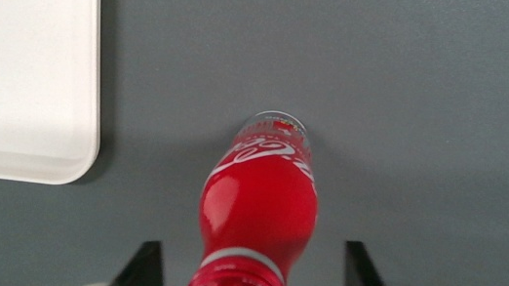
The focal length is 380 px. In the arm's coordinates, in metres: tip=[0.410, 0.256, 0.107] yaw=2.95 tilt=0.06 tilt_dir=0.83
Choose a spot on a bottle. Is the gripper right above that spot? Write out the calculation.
Bottle: pixel (258, 207)
Where the gripper would land: (265, 166)
Offset right in the image ≈ 0.006 m
Offset up in the image ≈ 0.023 m (as if seen from straight overhead; perspective puts the point's pixel below the landing spot)
Image right, in the arm's axes = (cos(yaw), sin(yaw)) = (cos(2.95), sin(2.95)) = (-0.982, 0.190)
Image up, in the arm's axes = (-sin(yaw), cos(yaw)) = (-0.190, -0.982)
Move = offset right * image right + offset up * image up = 0.006 * (-0.982, 0.190) + 0.023 * (-0.190, -0.982) = (-0.010, -0.021) m
Target = tip + move = (0.410, 0.256) + (-0.010, -0.021) = (0.400, 0.235) m
Distance to move = sqrt((-0.010)^2 + (-0.021)^2) = 0.023 m
Lined up (within 0.02 m)? 0.023 >= 0.02, so no
